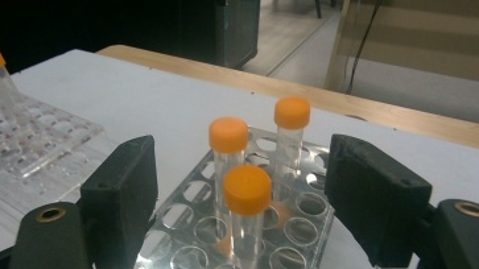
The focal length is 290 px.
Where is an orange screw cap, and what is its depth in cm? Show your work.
Location: (292, 108)
Opposite edges: (275, 112), (309, 112)
Span in pixels = 309 - 275 = 34 px
Physical span ≈ 2.0 cm
Distance from the camera = focal length × physical span / span in pixels = 290 × 2.0 / 34 = 17.1 cm
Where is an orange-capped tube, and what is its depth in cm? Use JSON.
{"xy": [247, 186], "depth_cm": 12.0}
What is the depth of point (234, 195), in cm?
11.8
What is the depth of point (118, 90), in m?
0.454
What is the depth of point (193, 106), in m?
0.416
